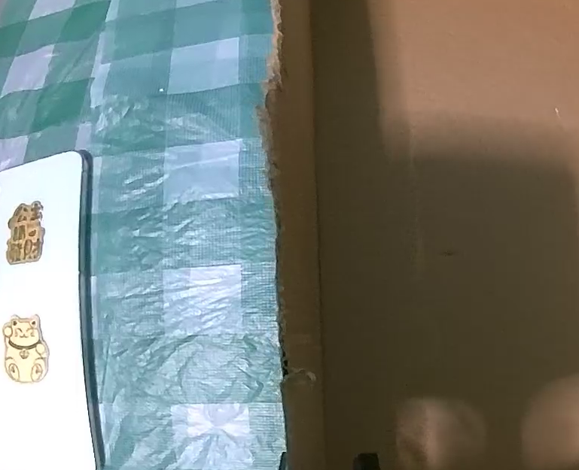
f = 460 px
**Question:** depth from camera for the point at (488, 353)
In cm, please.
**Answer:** Somewhere near 17.9 cm.

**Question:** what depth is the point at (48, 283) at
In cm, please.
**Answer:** Around 20.2 cm.

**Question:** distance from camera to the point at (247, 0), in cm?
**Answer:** The camera is 23.0 cm from the point at (247, 0).

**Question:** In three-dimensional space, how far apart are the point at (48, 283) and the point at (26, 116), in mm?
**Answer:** The distance is about 103 mm.

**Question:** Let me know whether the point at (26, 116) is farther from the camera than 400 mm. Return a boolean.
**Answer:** False

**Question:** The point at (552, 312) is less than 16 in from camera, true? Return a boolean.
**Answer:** True

